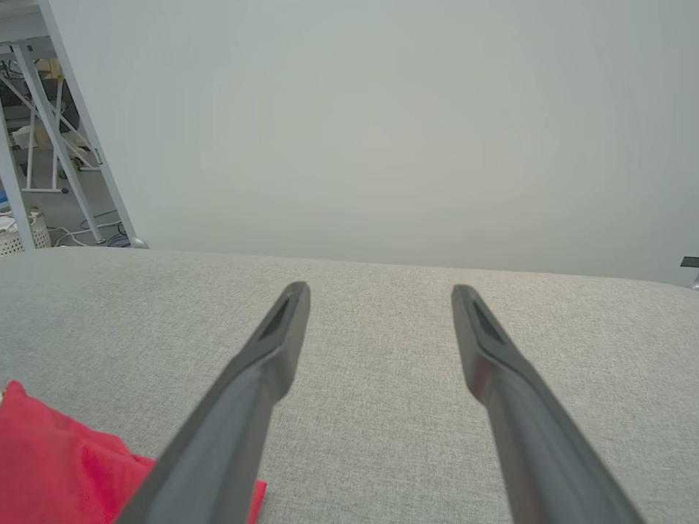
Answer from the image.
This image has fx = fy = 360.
(1) the point at (610, 386) further than 50 cm from cam
True or false?
Solution: false
(2) From the point at (343, 375), how far is the point at (394, 340)? Report lengths in cm. Answer in a sentence.
Solution: In the real scene, the point at (343, 375) and the point at (394, 340) are separated by 6.2 cm, point to point.
(3) Is the point at (106, 36) nearer to the camera than the point at (394, 340), or the other way round? Answer in a sentence.
Solution: Comparing the point at (394, 340) with the point at (106, 36), the nearer to the camera is the point at (394, 340).
